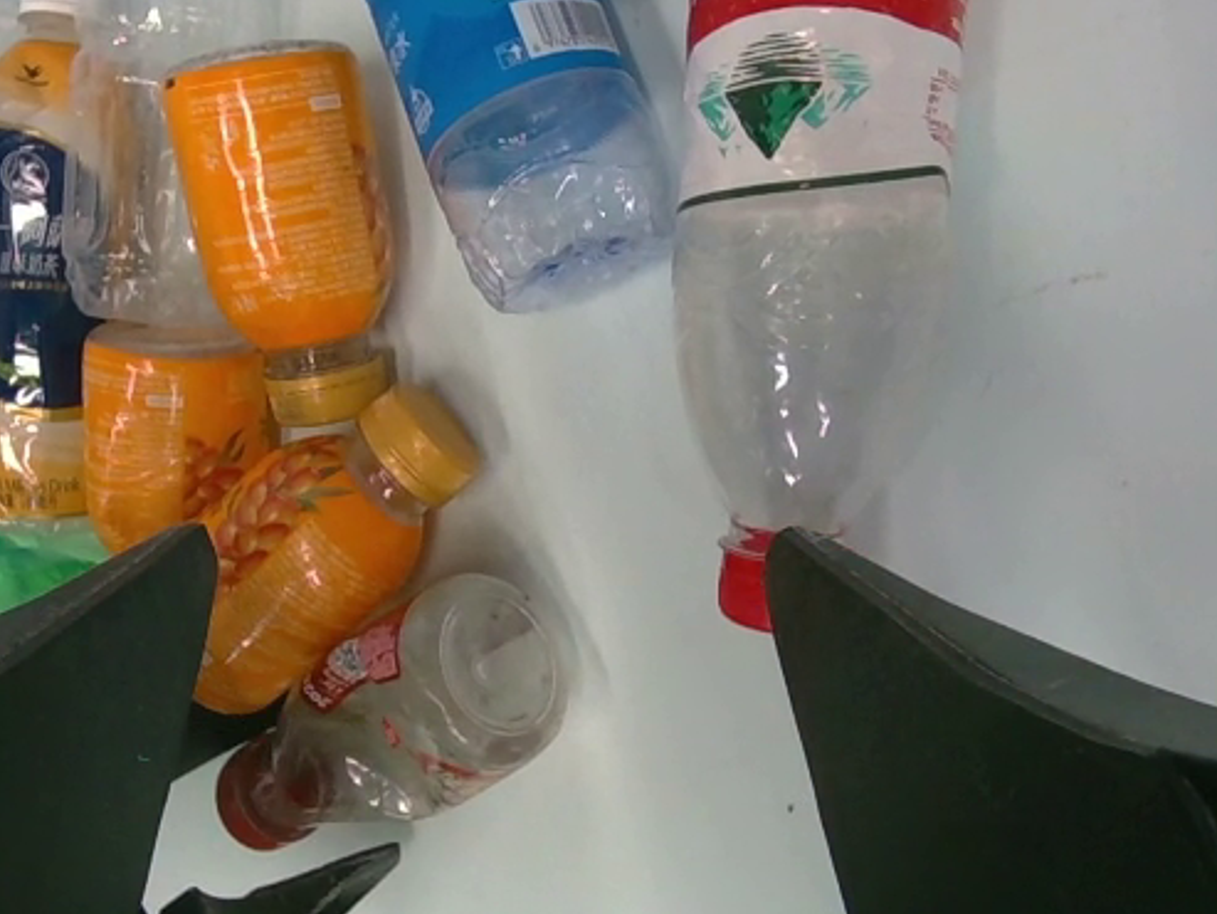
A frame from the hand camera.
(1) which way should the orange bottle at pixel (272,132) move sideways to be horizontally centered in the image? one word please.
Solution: right
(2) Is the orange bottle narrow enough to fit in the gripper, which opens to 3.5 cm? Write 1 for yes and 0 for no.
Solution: 0
